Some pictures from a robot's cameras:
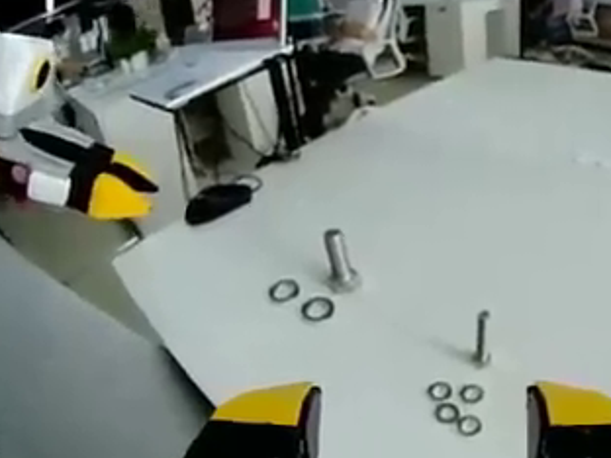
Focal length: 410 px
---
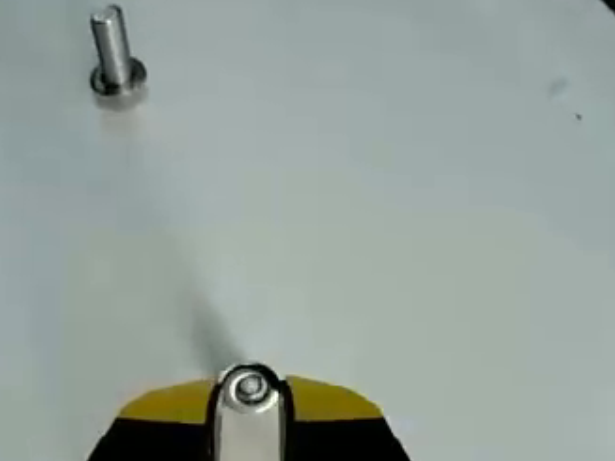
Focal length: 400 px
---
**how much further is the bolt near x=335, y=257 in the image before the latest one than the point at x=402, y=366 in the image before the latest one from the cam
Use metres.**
0.076m.

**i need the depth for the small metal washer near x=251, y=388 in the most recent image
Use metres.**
0.123m.

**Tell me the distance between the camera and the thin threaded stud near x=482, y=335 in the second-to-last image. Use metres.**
0.287m.

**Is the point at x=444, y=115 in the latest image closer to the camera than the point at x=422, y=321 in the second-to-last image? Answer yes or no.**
Yes.

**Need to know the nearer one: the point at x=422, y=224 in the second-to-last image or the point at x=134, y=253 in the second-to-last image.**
The point at x=422, y=224 in the second-to-last image.

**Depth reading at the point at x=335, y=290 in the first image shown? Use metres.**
0.431m.

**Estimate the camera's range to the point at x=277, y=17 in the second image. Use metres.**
0.294m.

